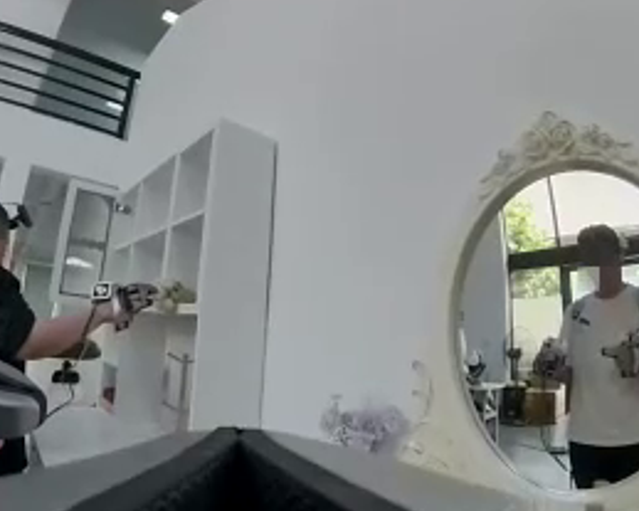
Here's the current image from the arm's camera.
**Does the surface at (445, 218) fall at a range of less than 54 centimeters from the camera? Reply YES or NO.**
NO

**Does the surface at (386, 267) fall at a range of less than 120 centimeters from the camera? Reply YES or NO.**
YES

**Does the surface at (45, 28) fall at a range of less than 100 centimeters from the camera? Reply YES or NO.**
NO

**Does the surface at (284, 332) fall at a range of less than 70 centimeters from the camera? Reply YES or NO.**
NO

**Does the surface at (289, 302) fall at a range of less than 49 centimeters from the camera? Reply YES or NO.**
NO

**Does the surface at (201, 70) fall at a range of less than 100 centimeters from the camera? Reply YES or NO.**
NO

